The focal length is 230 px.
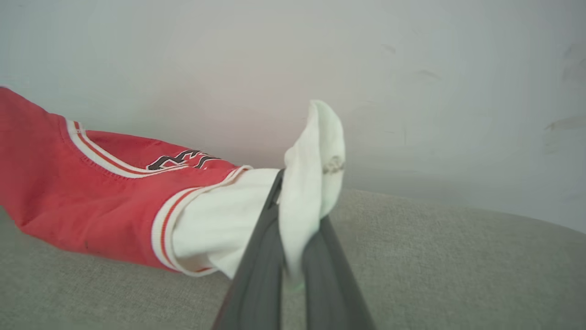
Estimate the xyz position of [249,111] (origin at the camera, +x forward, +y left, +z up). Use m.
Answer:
(0.383, 0.074, 0.089)

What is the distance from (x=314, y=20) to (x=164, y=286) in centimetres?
32.9

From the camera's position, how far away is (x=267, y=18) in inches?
11.76

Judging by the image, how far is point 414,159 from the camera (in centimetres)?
38.1

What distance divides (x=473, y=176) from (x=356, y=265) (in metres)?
0.336

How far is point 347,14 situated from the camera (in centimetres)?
27.9

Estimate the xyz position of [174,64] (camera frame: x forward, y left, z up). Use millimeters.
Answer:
(358, 192, 159)

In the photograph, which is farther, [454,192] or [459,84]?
[454,192]

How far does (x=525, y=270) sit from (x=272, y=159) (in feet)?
1.190

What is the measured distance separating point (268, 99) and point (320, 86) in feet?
0.285

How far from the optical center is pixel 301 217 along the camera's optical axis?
0.072m

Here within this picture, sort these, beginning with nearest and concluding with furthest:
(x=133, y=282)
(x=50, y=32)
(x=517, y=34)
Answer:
(x=133, y=282) < (x=517, y=34) < (x=50, y=32)

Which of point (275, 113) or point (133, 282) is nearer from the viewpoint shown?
point (133, 282)

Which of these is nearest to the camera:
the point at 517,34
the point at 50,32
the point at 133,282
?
the point at 133,282

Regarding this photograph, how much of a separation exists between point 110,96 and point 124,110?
0.033 m

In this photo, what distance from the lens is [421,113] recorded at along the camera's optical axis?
33.4 cm

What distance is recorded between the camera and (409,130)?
0.352 metres

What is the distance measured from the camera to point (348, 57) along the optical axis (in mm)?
309

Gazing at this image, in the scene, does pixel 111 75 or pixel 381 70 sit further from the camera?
pixel 111 75

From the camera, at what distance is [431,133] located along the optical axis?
0.348 m

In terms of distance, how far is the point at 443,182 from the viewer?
39.7 cm

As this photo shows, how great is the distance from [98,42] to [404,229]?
20.67 inches

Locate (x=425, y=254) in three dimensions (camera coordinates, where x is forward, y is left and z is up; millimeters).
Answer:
(184, -111, -76)
